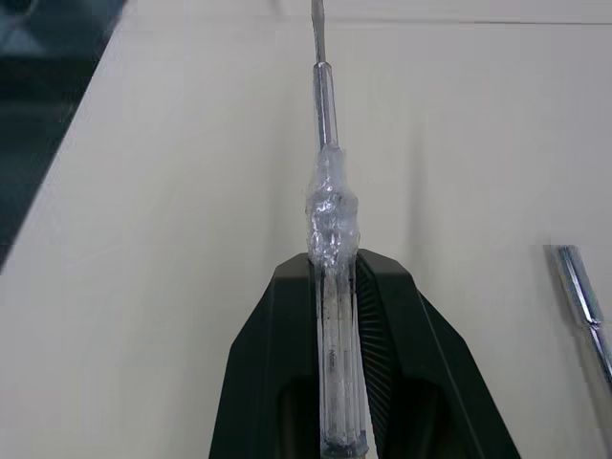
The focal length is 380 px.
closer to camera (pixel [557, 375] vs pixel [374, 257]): pixel [374, 257]
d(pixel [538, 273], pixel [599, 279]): 2.5 cm
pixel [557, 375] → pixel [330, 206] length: 13.7 cm
